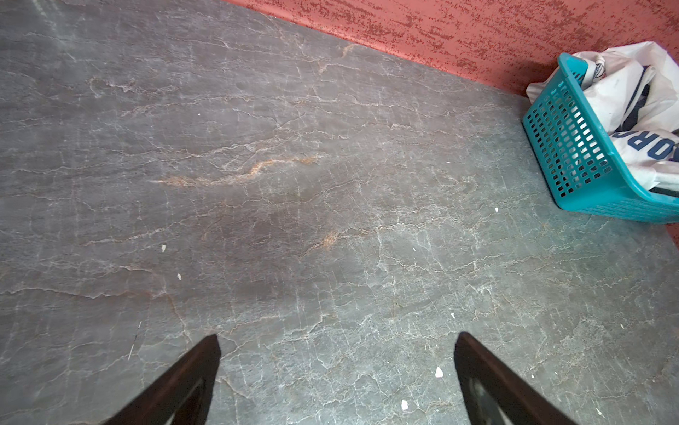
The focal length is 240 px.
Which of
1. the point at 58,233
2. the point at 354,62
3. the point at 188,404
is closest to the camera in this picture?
the point at 188,404

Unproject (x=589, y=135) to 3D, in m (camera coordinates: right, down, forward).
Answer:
(0.377, -0.106, 0.356)

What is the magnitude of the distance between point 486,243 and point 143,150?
1.401 feet

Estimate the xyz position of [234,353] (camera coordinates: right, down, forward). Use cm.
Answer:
(-8.6, 11.2, 20.0)

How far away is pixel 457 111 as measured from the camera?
0.432 metres

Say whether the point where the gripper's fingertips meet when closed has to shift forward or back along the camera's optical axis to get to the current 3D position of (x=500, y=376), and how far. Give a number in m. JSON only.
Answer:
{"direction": "back", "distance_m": 0.024}

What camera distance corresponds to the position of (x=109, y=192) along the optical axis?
220 mm

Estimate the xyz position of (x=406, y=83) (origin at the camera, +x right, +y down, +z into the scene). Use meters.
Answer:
(0.122, -0.211, 0.421)

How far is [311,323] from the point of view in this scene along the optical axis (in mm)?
227

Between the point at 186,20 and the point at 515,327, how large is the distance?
1.873ft

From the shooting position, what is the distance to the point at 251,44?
0.348 metres

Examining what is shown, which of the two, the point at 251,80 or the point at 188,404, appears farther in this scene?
the point at 251,80

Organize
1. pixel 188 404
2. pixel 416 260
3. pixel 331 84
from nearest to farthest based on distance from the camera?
pixel 188 404
pixel 416 260
pixel 331 84

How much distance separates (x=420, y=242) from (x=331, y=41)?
343 millimetres

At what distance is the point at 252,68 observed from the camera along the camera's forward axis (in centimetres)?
33.0

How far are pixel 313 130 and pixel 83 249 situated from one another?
25.3cm

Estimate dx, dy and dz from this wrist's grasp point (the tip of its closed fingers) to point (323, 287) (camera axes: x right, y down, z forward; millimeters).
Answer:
(-13, 22, 149)

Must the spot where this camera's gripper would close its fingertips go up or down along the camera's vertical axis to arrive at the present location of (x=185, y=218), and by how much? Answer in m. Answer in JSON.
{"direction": "up", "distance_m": 0.044}

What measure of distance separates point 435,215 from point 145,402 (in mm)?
321

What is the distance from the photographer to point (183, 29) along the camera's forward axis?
32.1 cm

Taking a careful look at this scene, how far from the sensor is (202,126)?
0.897 feet

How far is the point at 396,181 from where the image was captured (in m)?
0.327

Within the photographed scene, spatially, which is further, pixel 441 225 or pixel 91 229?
pixel 441 225

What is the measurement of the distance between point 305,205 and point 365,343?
148 millimetres

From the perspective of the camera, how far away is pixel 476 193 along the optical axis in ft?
1.195

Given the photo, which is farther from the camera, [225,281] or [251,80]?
[251,80]

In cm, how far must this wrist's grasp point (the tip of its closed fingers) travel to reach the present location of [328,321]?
14.7
